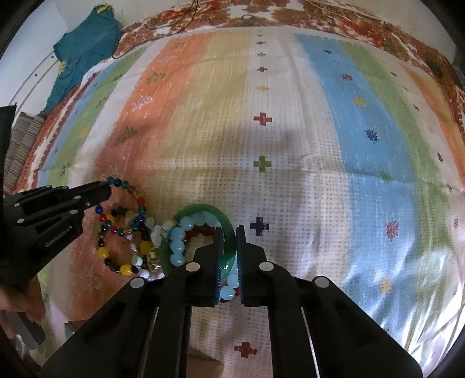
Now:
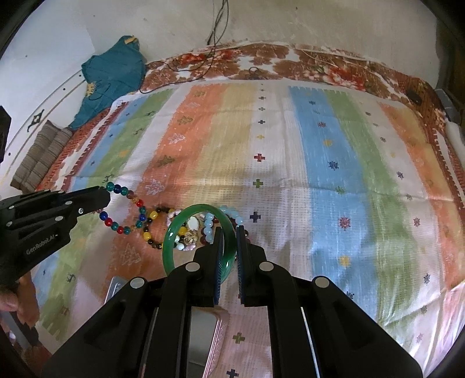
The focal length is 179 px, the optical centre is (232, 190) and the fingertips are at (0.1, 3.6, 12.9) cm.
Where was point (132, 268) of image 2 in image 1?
[95, 295]
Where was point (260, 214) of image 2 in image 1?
[268, 222]
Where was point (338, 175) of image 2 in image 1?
[380, 152]
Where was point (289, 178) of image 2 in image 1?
[314, 155]
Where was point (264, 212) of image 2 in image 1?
[276, 219]
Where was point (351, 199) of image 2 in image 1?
[399, 191]
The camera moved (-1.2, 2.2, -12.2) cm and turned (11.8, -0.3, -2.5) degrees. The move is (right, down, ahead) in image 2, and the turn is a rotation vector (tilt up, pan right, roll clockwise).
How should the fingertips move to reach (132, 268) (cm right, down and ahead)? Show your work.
Same point in image 1: (95, 295)
Lens distortion: too large to triangulate
Depth by eye ~ 23.3 cm
Right of the camera ~ -16.0 cm
Down from the camera ~ 12.5 cm
From the fingertips = (right, down, depth) - fingertips = (-16.0, 12.5, 23.3) - (0.1, 3.6, 12.9) = (-16.1, 8.9, 10.4) cm
Between the fingers? no
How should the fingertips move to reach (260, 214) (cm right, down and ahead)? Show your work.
Same point in image 1: (268, 222)
Lens distortion: small
Without the rotation = (268, 222) rotated by (-11.8, 0.3, 2.5) degrees = (269, 264)
Disparity in y = 264 - 214 = 50 px
Pixels from centre = 264 - 190 = 74 px
Depth = (focal length * move down - pixels from centre * move ahead) / disparity = (179 * 2.2 - 74 * (-12.2)) / 50 = (393.8 - (-902.8)) / 50 = 1296.6 / 50 = 25.9 cm
Right of the camera = (x - centre x) * depth / focal length = (260 - 232) * 25.9 / 179 = 4.1 cm
Down from the camera = (y - centre y) * depth / focal length = (214 - 190) * 25.9 / 179 = 3.5 cm
From the fingertips = (right, down, depth) - fingertips = (4.1, 3.5, 25.9) - (0.1, 3.6, 12.9) = (4.0, -0.1, 13.0) cm
Between the fingers? no
